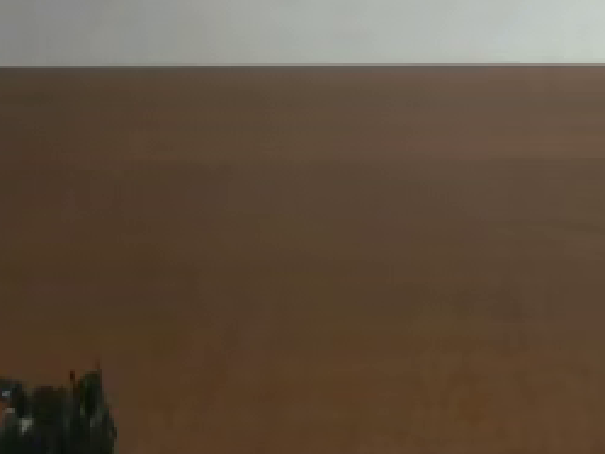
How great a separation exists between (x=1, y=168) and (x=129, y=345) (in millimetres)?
208

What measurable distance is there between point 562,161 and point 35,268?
301 millimetres

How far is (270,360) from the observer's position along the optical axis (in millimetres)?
364

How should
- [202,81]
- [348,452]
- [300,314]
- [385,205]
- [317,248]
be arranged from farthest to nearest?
[202,81], [385,205], [317,248], [300,314], [348,452]

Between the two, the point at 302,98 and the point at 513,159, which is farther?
the point at 302,98

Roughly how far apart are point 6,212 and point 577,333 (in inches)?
12.83

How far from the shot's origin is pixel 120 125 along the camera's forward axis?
1.881 feet

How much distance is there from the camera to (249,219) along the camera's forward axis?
1.514 ft

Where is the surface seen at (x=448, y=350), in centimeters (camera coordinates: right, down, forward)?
(6.5, 5.6, 35.3)

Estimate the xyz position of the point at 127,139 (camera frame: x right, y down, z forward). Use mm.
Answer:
(-111, -59, 555)

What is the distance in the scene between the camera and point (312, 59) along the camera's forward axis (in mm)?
633

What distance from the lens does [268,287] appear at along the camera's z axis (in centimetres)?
40.7

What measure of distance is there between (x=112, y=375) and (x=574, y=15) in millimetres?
420

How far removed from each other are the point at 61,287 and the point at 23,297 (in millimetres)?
17

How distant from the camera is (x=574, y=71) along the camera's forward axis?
584mm

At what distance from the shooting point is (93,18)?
0.643 meters

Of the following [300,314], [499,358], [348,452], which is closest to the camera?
[348,452]

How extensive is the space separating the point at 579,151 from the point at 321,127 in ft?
0.571

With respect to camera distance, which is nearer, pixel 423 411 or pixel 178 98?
pixel 423 411

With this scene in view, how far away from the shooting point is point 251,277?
416mm

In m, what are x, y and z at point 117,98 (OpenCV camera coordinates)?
(-0.129, -0.095, 0.612)

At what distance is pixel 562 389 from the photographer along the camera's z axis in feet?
1.063

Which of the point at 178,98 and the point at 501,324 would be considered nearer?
the point at 501,324
